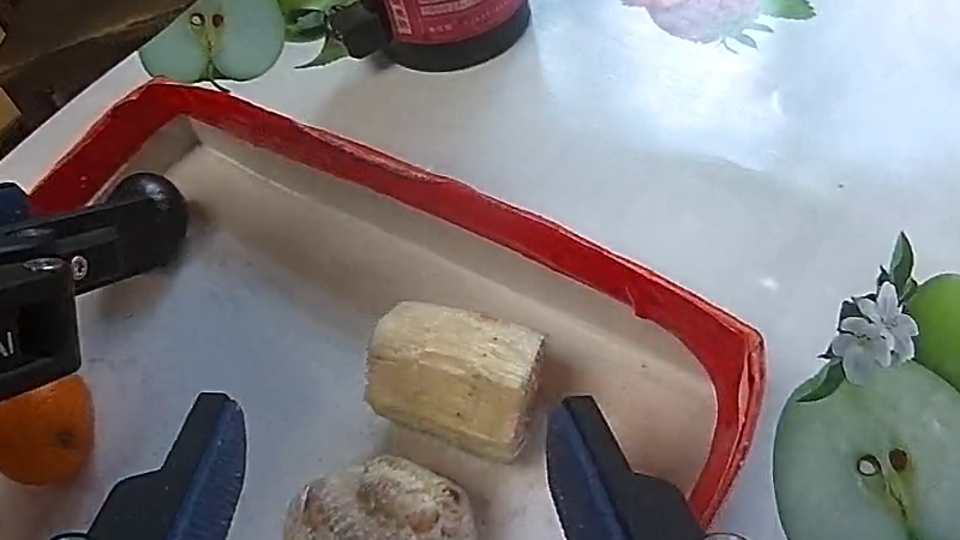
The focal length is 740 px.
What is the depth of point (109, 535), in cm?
8.1
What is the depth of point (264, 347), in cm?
19.4
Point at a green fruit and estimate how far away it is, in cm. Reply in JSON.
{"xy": [888, 481], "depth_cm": 12.9}
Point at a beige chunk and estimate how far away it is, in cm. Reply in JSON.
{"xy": [448, 372], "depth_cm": 14.7}
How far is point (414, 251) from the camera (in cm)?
19.7
